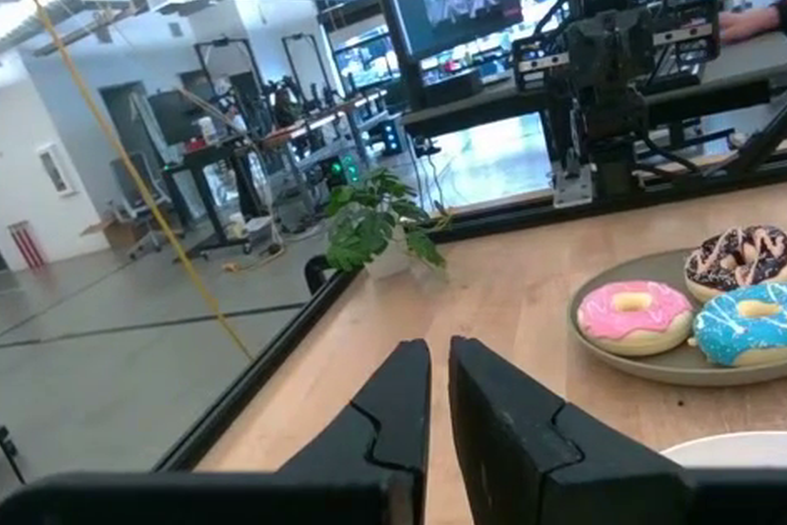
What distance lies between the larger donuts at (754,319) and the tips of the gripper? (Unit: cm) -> 34.5cm
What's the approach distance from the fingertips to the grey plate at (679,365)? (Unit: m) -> 0.242m
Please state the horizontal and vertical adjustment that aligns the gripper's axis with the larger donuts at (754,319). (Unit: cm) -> Right: 23.8cm, down: 10.6cm
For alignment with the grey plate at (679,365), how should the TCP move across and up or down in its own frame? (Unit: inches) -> Right: 8.0in, down: 5.9in
